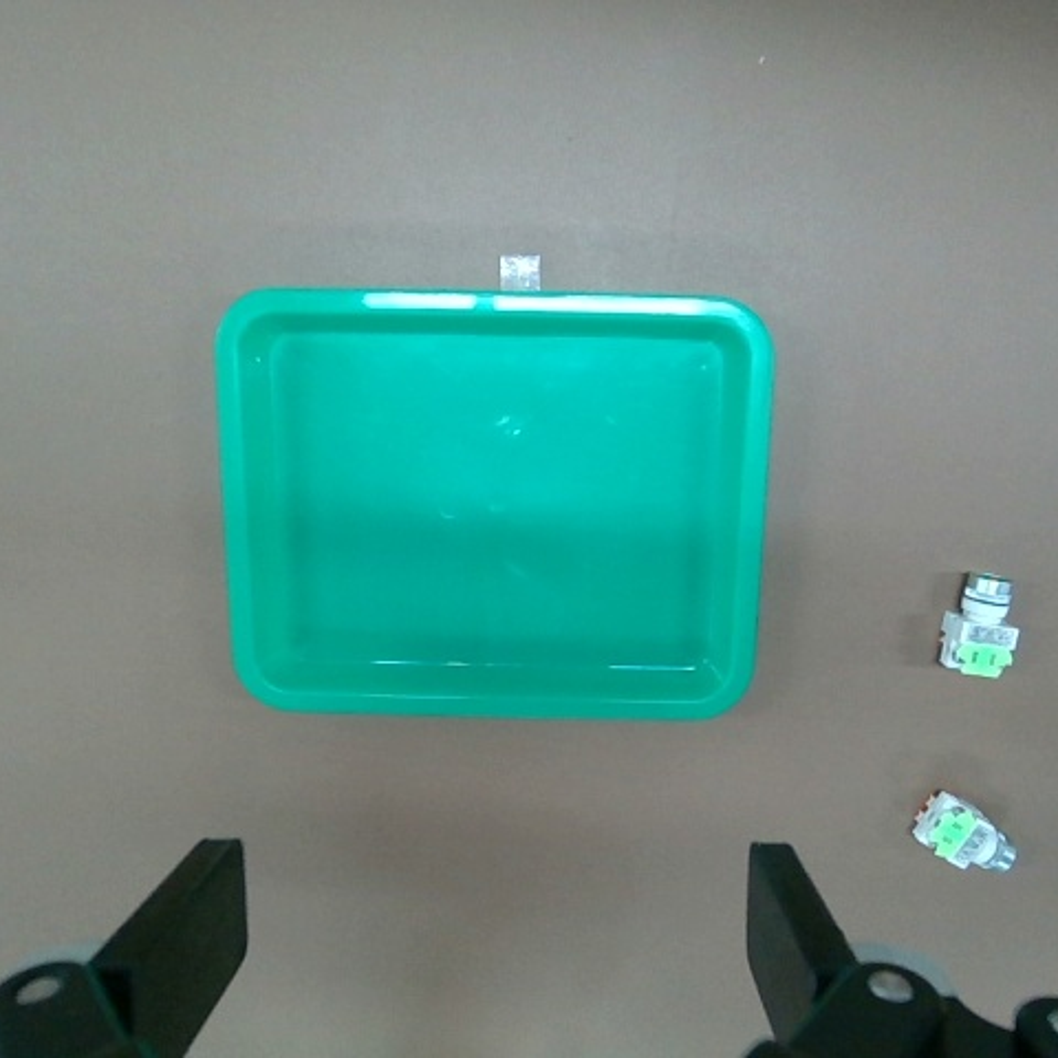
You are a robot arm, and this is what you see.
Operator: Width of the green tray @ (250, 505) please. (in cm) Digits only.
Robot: 33
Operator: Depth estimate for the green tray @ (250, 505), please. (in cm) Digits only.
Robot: 53
